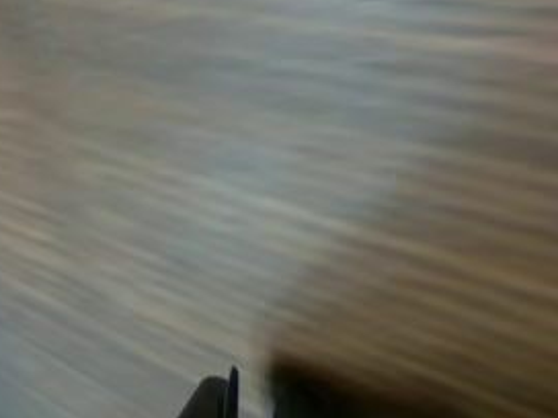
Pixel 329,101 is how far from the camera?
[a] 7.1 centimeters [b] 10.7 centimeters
[a]

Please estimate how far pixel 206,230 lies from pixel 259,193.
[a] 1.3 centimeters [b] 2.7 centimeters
[a]

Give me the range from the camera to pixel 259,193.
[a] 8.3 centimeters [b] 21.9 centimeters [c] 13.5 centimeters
[a]

